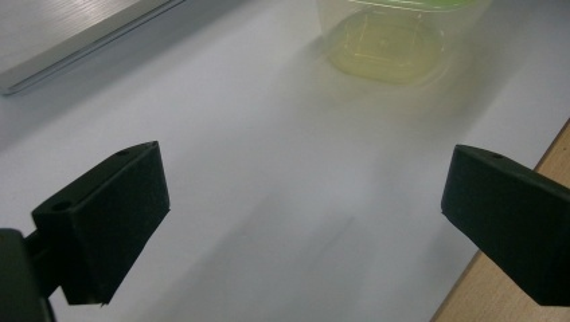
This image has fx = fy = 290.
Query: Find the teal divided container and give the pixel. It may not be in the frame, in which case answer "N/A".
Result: N/A
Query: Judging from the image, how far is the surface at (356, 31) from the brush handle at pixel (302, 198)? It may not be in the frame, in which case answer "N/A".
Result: N/A
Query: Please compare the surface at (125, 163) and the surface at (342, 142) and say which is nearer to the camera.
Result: The surface at (125, 163).
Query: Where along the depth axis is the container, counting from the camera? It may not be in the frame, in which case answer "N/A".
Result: 188 mm.
